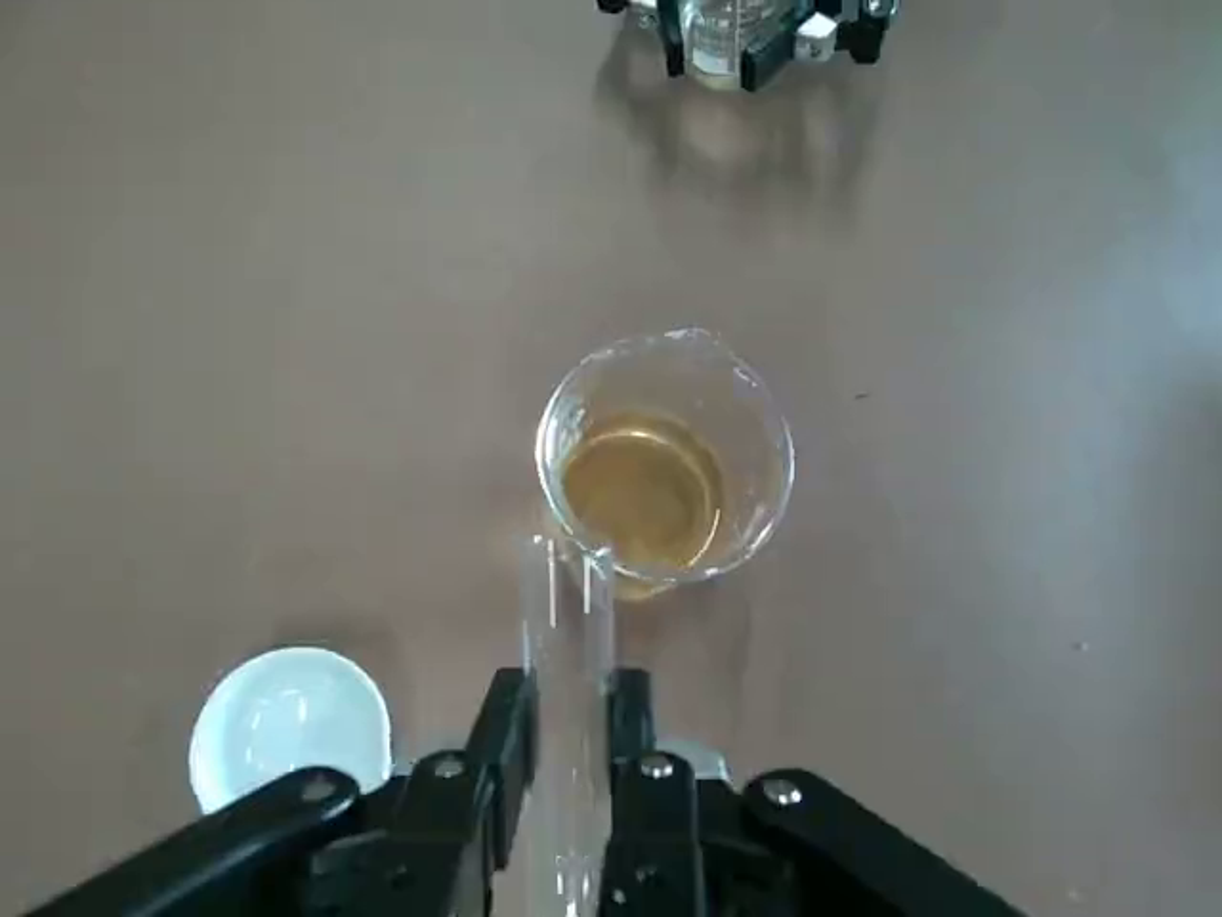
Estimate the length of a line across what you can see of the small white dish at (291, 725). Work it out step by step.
Physical size ≈ 6.6 cm
Opposite edges: (191, 738), (386, 710)
Size in the image = sqrt((386 - 191)^2 + (738 - 710)^2) = 197 px
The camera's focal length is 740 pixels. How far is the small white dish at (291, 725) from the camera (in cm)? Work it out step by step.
Depth = focal length * physical size / size in the image = 740 * 6.6 / 197 = 24.8 cm
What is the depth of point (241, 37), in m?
0.358
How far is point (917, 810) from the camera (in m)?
0.300
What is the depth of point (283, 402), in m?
0.312
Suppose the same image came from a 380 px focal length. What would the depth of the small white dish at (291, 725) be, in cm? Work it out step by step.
Depth = focal length * physical size / size in the image = 380 * 6.6 / 197 = 12.7 cm
